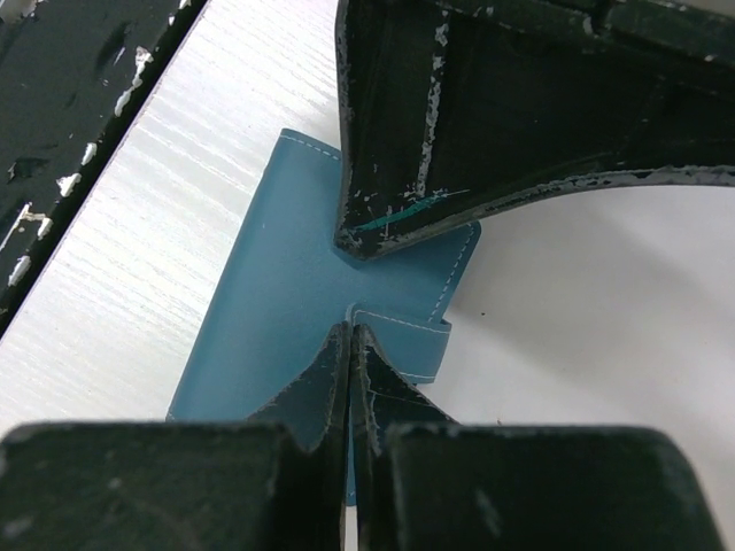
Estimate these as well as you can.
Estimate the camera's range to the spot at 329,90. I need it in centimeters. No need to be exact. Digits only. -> 18
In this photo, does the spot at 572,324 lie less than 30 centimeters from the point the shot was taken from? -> yes
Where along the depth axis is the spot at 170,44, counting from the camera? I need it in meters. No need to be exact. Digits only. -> 0.17
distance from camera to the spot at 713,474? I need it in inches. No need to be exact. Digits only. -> 8
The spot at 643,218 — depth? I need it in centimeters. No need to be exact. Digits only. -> 20
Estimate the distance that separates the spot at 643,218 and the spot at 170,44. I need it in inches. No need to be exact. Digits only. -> 7
